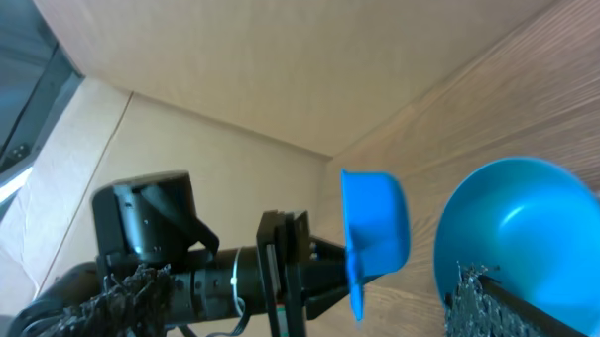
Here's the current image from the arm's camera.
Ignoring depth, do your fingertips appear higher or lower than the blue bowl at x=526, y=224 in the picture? Lower.
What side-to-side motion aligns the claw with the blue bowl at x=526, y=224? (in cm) 20.7 cm right.
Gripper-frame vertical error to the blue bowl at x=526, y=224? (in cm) 11.0 cm down.
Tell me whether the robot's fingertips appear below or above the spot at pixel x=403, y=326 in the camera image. Above.
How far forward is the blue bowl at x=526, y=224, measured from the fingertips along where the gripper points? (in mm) 192 mm.
